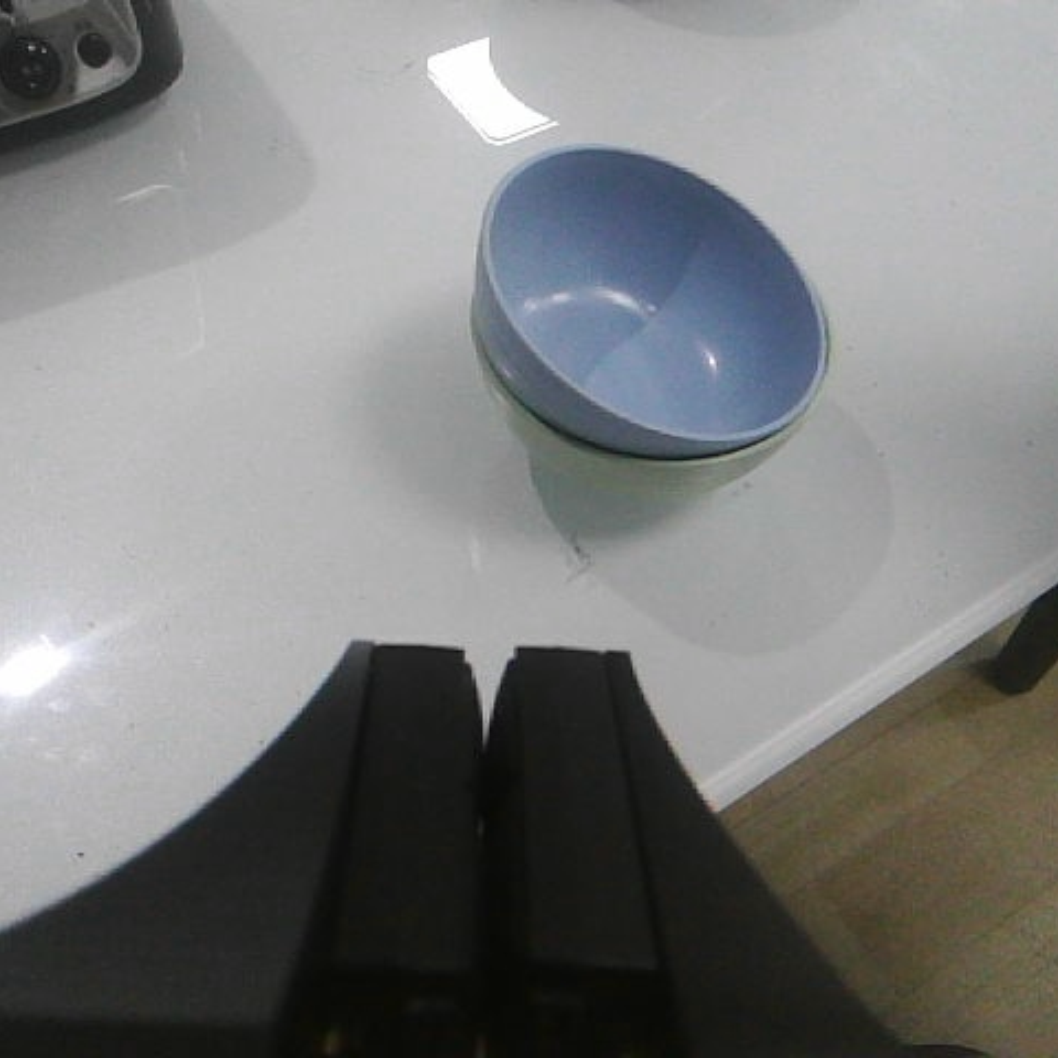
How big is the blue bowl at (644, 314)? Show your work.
True span ≈ 13.1 cm
Edge pixels: (477, 272), (827, 342)
Span in pixels = sqrt((827 - 477)^2 + (342 - 272)^2) = 357 px
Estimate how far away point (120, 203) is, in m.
0.506
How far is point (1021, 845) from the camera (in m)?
1.117
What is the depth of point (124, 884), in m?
0.072
